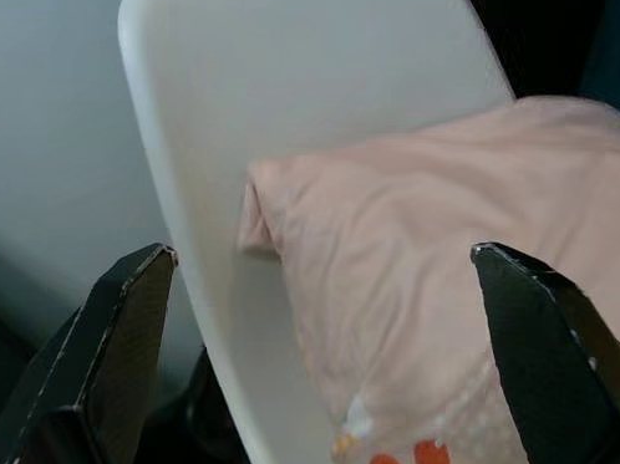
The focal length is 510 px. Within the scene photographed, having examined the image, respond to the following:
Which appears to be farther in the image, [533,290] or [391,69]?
[391,69]

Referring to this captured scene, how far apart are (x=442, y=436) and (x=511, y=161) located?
0.766 ft

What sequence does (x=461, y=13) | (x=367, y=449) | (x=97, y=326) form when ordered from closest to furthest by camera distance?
(x=97, y=326)
(x=367, y=449)
(x=461, y=13)

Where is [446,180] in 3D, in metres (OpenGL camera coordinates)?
(0.111, 0.042, -0.417)

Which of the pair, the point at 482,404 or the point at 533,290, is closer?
the point at 533,290

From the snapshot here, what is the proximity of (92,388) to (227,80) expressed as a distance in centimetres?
37.3

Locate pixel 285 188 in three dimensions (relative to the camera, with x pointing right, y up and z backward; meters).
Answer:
(-0.021, 0.037, -0.425)

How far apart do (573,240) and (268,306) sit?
0.259 metres

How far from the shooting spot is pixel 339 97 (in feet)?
1.473

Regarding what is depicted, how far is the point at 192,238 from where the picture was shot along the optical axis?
1.367 ft

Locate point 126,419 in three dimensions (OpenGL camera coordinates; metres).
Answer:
(-0.029, -0.029, -0.080)

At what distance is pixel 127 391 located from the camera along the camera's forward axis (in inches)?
3.17

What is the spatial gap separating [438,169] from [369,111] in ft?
0.283

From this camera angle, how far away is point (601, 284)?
14.04 inches

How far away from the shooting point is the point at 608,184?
405 millimetres

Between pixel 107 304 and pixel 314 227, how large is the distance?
33.0 centimetres

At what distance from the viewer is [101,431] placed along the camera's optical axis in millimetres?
72

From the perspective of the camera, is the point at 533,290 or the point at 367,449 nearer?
the point at 533,290

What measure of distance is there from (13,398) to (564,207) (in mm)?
405

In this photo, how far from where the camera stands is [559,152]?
0.430 meters

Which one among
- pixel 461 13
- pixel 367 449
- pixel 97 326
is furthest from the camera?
pixel 461 13

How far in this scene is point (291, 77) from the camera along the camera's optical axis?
0.430m

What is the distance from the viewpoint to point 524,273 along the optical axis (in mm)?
92
